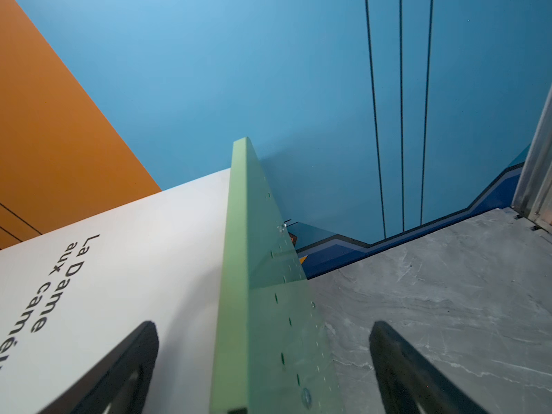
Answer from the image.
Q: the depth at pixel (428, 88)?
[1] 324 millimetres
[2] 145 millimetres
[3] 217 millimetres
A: 1
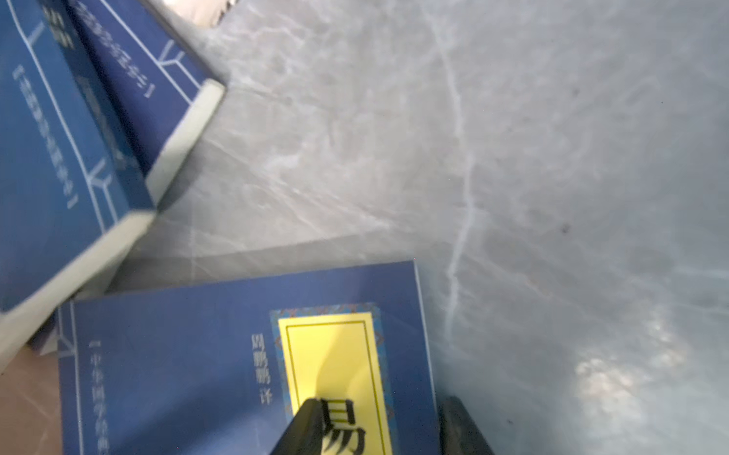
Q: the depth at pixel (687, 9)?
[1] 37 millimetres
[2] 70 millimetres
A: 2
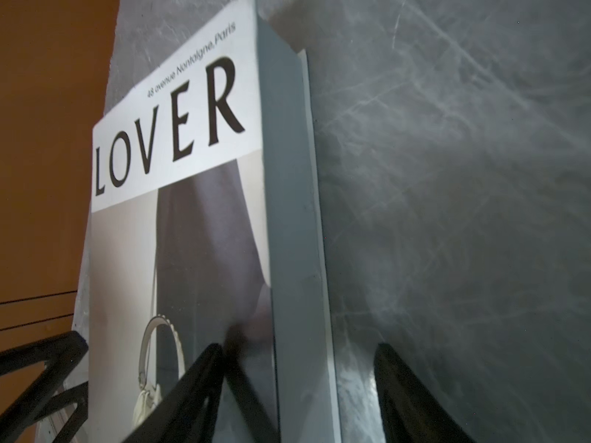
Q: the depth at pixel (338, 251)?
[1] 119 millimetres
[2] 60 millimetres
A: 1
